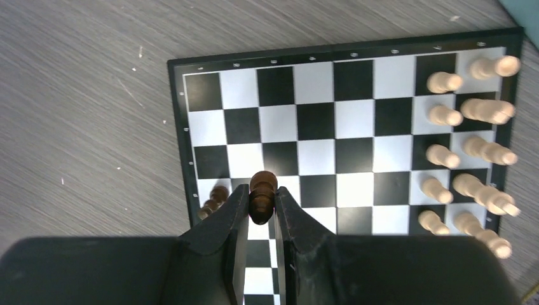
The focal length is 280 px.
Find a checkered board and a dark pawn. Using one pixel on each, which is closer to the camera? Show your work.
Checkered board: at (309, 114), depth ≈ 23.4 cm
Dark pawn: at (262, 185), depth ≈ 15.1 cm
Comparison: 15.1 < 23.4
Closer: dark pawn
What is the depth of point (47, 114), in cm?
27.8
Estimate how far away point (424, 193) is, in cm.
23.5
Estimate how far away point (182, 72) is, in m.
0.24
